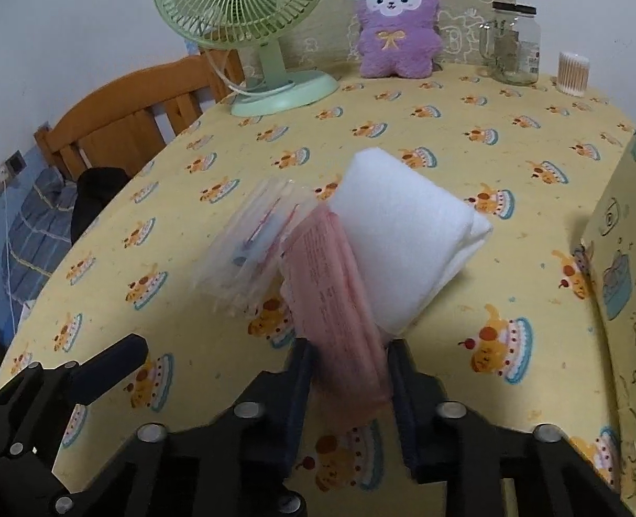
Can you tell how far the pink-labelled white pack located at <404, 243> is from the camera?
12.3 centimeters

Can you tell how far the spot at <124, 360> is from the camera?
14.4 centimeters

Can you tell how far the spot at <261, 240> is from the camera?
19.0 centimeters

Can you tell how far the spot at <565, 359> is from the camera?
11.7 centimeters

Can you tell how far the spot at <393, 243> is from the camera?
12.5 centimeters

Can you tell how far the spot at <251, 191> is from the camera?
27.5 centimeters

